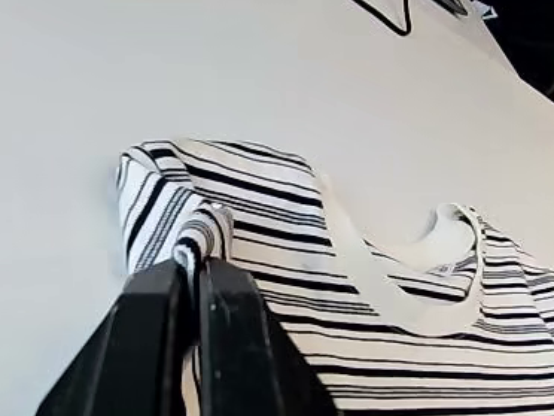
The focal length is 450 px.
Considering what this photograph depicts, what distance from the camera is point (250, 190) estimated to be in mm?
183

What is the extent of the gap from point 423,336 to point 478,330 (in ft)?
0.166

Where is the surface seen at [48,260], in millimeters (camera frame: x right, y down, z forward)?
(-69, 15, 127)

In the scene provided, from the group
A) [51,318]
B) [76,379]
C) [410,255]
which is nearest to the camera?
[76,379]

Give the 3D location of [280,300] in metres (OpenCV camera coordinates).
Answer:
(0.001, 0.034, 0.166)

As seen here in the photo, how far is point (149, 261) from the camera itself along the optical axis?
13.5cm

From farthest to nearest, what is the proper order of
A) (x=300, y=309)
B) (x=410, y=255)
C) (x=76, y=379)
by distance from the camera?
(x=410, y=255) → (x=300, y=309) → (x=76, y=379)

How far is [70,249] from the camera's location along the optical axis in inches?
5.26

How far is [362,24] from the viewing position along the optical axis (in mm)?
410

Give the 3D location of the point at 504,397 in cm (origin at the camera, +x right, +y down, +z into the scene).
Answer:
(10.8, 9.2, 22.9)

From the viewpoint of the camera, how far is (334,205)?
21.4 centimetres

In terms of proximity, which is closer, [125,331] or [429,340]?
[125,331]

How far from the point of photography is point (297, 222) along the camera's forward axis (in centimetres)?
19.3

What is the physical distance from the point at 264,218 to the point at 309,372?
118mm

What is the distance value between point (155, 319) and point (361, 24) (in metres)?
0.389

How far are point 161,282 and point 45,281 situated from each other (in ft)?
0.216

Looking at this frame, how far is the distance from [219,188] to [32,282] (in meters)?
0.077

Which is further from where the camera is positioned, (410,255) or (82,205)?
(410,255)

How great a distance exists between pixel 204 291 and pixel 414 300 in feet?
0.546

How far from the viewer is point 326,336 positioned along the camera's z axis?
0.569 ft

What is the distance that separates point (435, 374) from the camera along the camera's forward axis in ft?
0.671

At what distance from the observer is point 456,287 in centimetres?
25.5

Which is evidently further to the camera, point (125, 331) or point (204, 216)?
point (204, 216)
